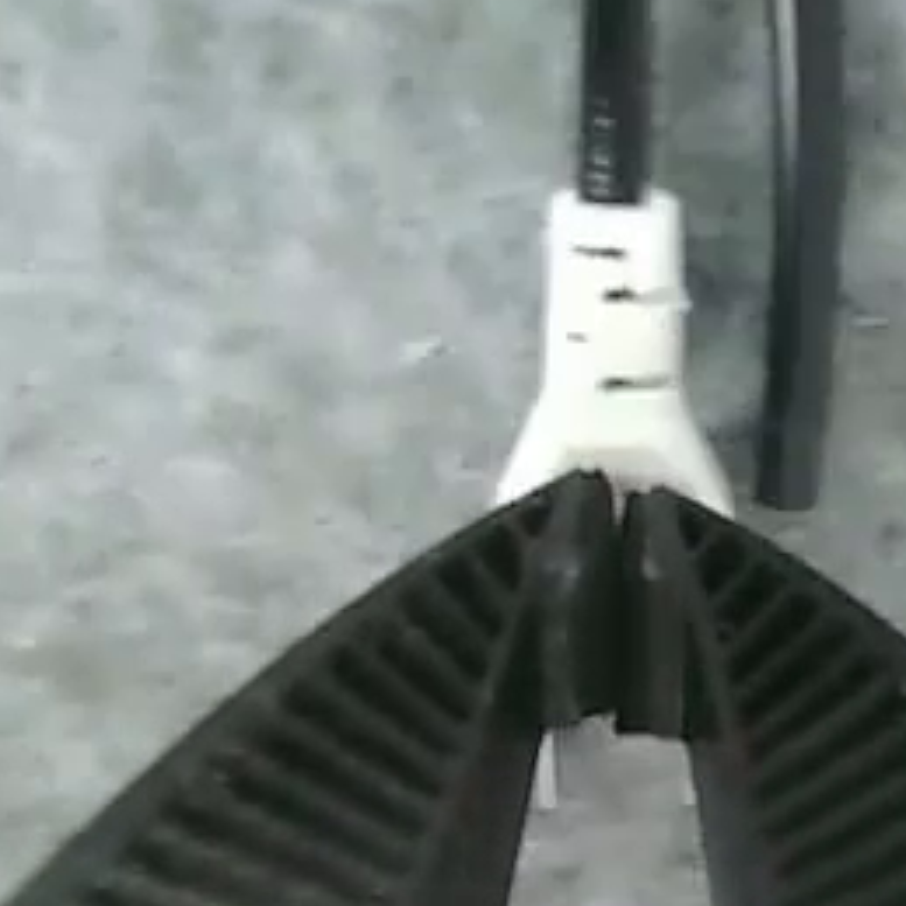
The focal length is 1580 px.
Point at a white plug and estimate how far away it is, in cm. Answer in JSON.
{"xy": [620, 327], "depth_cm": 12.9}
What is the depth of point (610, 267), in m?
0.13
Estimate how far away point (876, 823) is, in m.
0.09
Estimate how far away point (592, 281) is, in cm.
12.9
